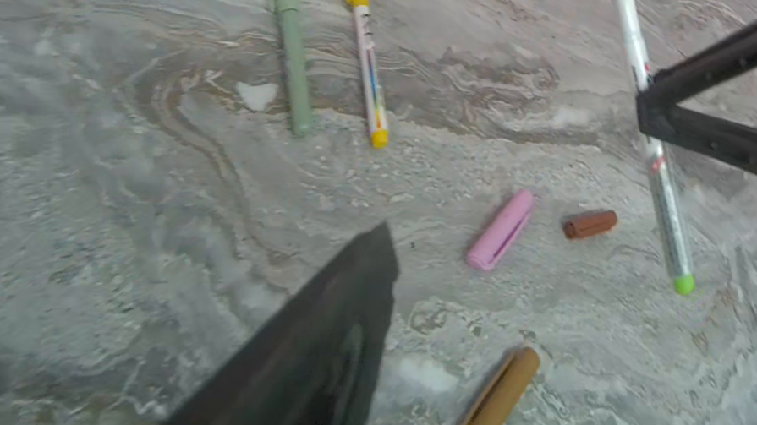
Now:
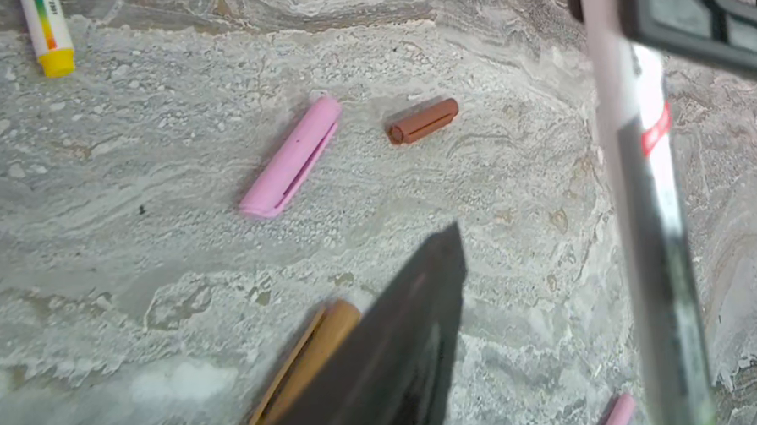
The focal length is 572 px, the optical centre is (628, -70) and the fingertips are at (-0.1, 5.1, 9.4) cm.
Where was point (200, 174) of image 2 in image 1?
[445, 229]
